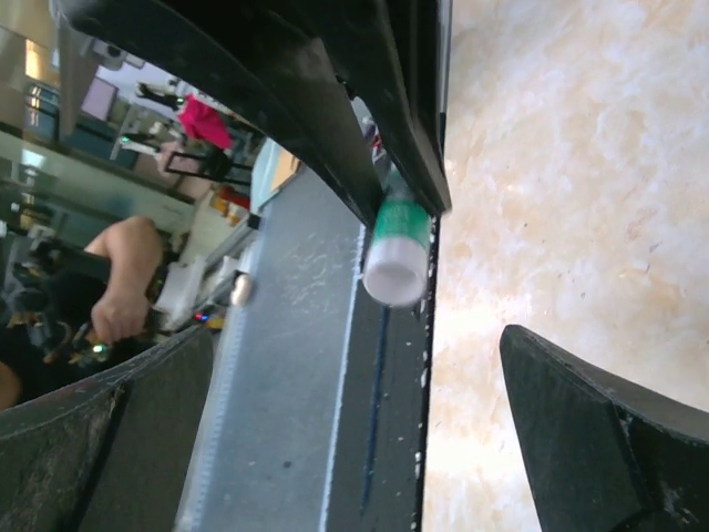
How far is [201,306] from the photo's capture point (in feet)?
3.33

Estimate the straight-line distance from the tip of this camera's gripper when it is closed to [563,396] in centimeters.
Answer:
6.5

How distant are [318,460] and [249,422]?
0.20m

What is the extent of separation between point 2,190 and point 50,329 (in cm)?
436.5

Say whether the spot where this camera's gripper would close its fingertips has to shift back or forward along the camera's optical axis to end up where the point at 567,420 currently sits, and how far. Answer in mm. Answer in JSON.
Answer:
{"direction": "back", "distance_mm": 50}

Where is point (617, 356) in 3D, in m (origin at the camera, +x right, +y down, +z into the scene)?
(0.139, 0.048, 0.247)

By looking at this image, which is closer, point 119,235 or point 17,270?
point 17,270

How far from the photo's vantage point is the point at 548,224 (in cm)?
31.8

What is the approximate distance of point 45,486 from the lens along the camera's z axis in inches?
2.81

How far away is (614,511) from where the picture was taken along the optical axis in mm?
81

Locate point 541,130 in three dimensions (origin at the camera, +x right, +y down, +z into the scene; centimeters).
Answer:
(14.1, -10.2, 35.5)

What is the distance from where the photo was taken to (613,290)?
10.31 inches

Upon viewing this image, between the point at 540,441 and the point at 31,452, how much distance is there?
0.10 meters

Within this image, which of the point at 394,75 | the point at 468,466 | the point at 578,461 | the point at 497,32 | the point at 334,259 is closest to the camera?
the point at 578,461

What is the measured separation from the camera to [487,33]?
1.524 ft

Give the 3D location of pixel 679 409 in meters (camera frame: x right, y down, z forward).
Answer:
(0.058, 0.026, 0.083)

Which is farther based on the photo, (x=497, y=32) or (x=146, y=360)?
(x=497, y=32)

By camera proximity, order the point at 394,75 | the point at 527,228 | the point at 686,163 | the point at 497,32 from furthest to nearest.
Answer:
the point at 497,32
the point at 527,228
the point at 686,163
the point at 394,75

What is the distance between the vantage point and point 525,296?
0.32m

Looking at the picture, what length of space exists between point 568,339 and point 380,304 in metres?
0.21

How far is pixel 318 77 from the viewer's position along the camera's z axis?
0.540 feet

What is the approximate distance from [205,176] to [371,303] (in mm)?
3187

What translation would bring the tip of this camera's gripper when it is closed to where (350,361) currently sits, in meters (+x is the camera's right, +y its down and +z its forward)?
(-0.004, 0.072, 0.320)

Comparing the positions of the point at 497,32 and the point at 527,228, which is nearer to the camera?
the point at 527,228

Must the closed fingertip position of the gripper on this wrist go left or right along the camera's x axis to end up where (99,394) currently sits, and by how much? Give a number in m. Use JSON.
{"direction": "left", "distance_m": 0.049}

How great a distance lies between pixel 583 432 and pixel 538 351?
0.090 ft

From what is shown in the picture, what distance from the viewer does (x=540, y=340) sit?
0.408ft
